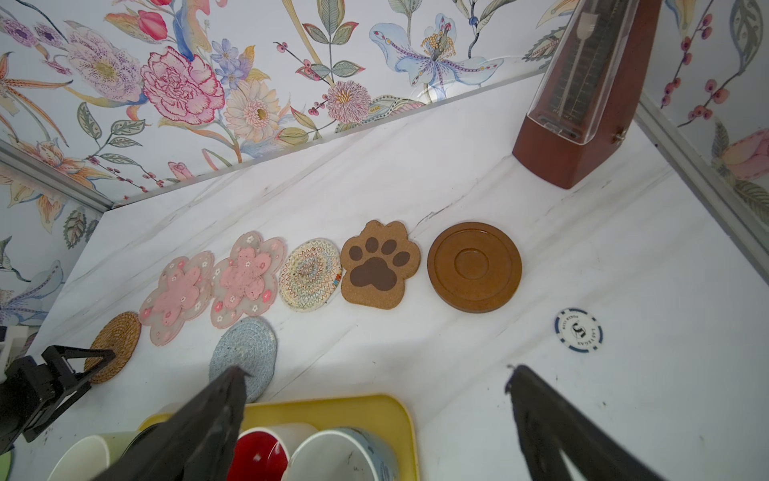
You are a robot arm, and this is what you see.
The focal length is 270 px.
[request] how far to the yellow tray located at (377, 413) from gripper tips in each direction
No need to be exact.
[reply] 1 cm to the right, 21 cm down and 11 cm forward in the gripper frame.
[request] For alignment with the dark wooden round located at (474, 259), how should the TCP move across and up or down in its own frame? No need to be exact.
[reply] The alignment correction needed for the dark wooden round located at (474, 259) in the tool frame is 13 cm to the right and 10 cm down.
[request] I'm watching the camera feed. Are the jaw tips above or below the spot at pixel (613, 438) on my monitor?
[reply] The jaw tips appear above the spot at pixel (613, 438) in the image.
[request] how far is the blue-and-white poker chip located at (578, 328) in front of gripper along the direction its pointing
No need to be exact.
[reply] The blue-and-white poker chip located at (578, 328) is 14 cm ahead.
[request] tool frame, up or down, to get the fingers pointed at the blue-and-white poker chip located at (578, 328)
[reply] In the gripper's frame, pointing straight at the blue-and-white poker chip located at (578, 328) requires the gripper to move down.
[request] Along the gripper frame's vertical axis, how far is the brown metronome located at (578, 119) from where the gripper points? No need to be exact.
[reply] I'd say 5 cm up.
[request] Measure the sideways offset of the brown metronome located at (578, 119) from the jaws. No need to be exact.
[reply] Looks like 23 cm to the right.
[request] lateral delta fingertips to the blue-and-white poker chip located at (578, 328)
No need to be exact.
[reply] That's 21 cm to the right.
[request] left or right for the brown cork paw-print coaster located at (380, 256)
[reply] Right, as far as I can tell.
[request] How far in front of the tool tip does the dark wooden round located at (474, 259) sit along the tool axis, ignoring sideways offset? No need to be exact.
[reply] Still 22 cm.
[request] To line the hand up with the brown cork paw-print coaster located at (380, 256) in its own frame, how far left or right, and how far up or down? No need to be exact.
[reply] The alignment correction needed for the brown cork paw-print coaster located at (380, 256) in the tool frame is 1 cm to the right and 12 cm down.
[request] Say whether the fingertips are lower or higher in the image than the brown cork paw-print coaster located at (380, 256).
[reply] In the image, the fingertips appear lower than the brown cork paw-print coaster located at (380, 256).
